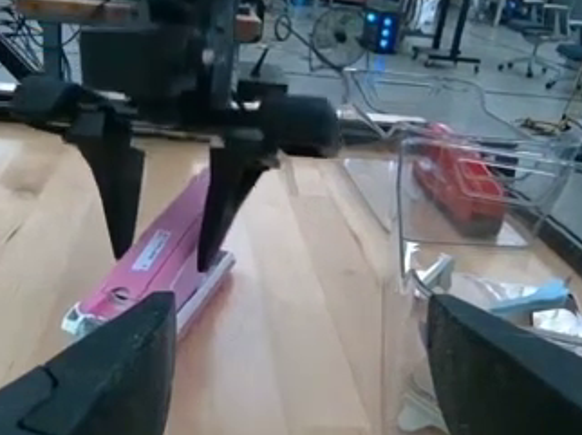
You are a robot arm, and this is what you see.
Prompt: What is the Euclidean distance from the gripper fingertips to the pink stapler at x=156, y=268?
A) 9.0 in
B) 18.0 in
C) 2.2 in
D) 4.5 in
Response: A

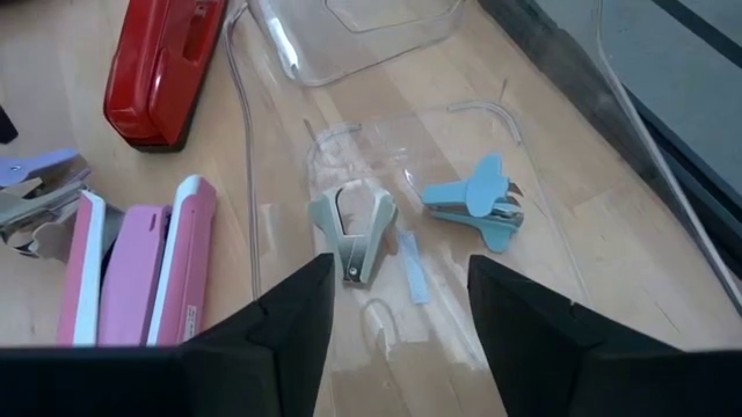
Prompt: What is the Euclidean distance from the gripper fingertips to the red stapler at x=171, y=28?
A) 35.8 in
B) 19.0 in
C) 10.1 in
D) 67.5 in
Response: C

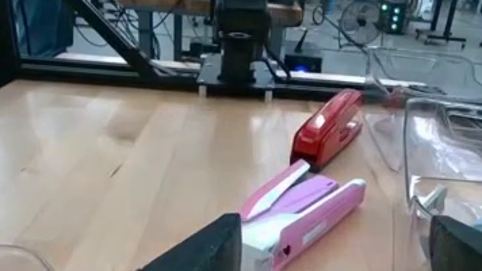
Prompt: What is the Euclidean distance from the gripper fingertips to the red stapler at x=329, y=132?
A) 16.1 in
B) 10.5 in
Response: A

